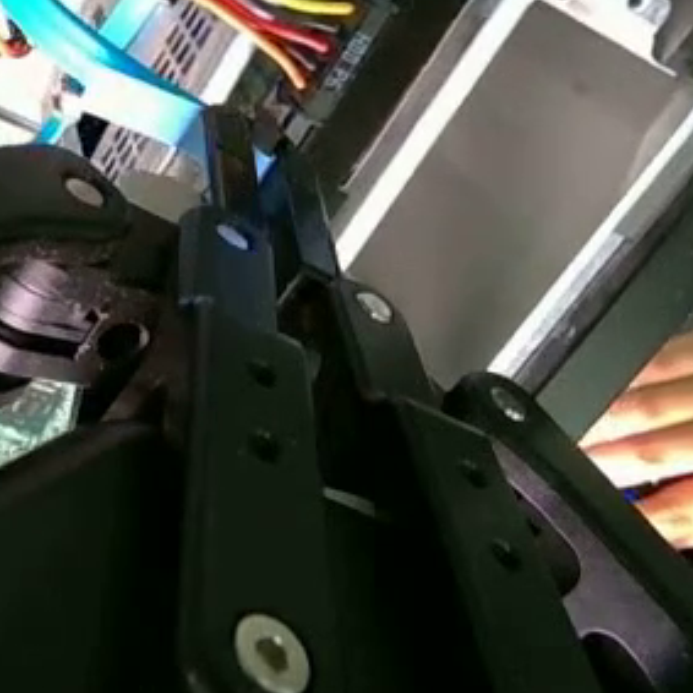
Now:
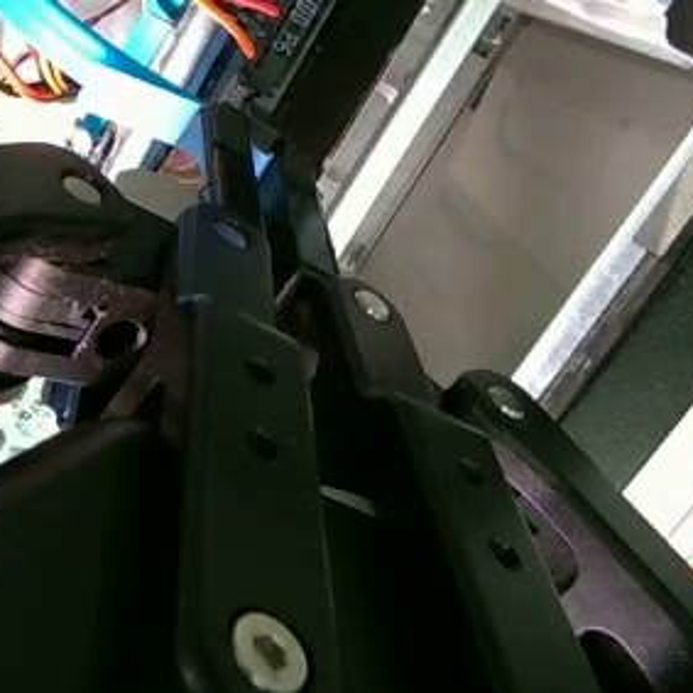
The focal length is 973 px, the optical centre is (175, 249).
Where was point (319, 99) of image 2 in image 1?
[352, 114]
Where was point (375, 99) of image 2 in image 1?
[399, 110]
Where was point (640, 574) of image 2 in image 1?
on the gripper
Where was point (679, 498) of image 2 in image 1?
hidden
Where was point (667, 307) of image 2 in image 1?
[641, 287]
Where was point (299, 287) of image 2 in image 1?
on the gripper
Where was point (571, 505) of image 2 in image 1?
on the gripper
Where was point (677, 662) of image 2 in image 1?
on the gripper
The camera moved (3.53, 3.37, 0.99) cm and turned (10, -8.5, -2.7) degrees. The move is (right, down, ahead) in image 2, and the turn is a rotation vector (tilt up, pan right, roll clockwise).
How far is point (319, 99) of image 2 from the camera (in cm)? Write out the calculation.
Same point in image 1: (352, 114)
Lens distortion: small
With the camera's turn undone = (352, 114) rotated by (-10, 8.5, 2.7) degrees = (507, 295)
Parallax in y = 295 - 99 = 196 px
Pixels from centre = 295 - 249 = 46 px
Depth = (focal length * move down - pixels from centre * move ahead) / parallax = (973 * 3.37 - 46 * 0.99) / 196 = (3279.01 - 45.54) / 196 = 3233.47 / 196 = 16.5 cm
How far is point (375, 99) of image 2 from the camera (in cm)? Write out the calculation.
Same point in image 1: (399, 110)
Lens distortion: small
With the camera's turn undone = (399, 110) rotated by (-10, 8.5, 2.7) degrees = (558, 293)
Parallax in y = 293 - 99 = 194 px
Pixels from centre = 293 - 249 = 44 px
Depth = (focal length * move down - pixels from centre * move ahead) / parallax = (973 * 3.37 - 44 * 0.99) / 194 = (3279.01 - 43.56) / 194 = 3235.45 / 194 = 16.7 cm
